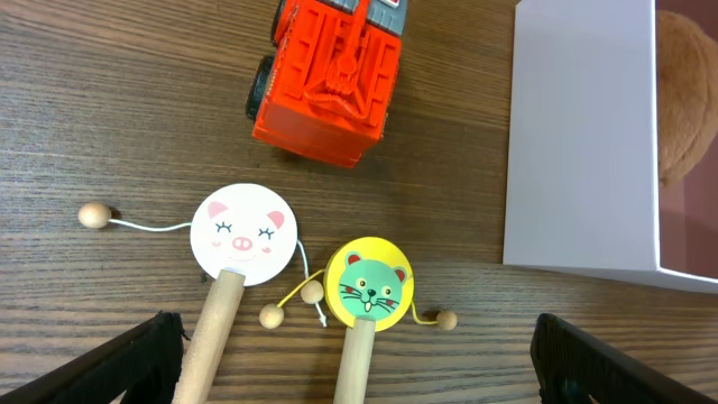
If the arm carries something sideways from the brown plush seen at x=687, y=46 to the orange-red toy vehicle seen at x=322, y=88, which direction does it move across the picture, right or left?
left

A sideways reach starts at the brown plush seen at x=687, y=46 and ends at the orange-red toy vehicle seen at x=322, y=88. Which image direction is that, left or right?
left

